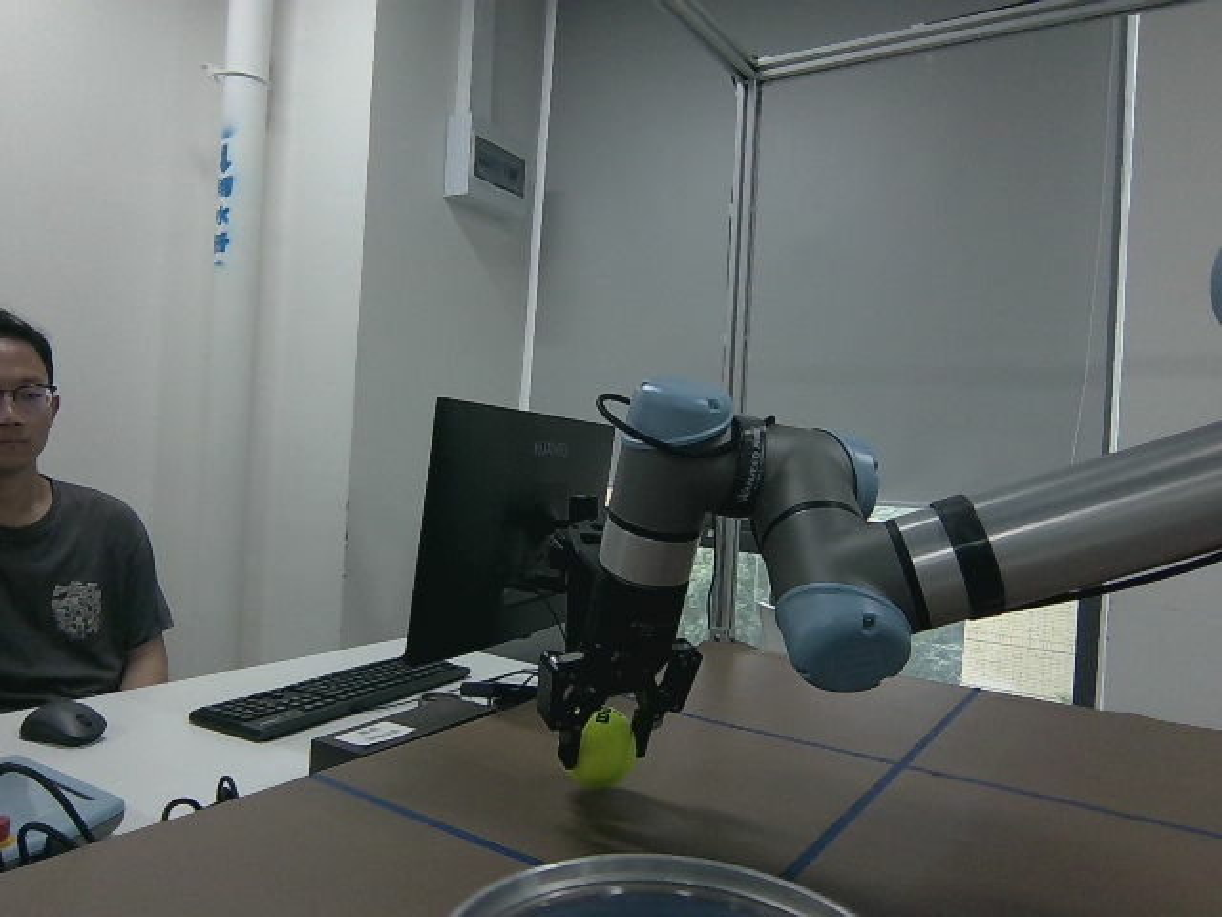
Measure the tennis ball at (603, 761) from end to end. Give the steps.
Actual size ≈ 7.0 cm
Opposite edges: (595, 788), (620, 711)
Size in pixels = sqrt((620 - 595)^2 + (788 - 711)^2) = 81 px
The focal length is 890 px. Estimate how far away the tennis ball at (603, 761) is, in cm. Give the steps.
Distance = focal length * actual size / size in pixels = 890 * 7.0 / 81 = 76.9 cm
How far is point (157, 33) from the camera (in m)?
2.404
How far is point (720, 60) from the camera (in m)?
1.378
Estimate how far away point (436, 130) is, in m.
2.579
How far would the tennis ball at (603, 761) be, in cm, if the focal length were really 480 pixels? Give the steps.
Distance = focal length * actual size / size in pixels = 480 * 7.0 / 81 = 41.5 cm
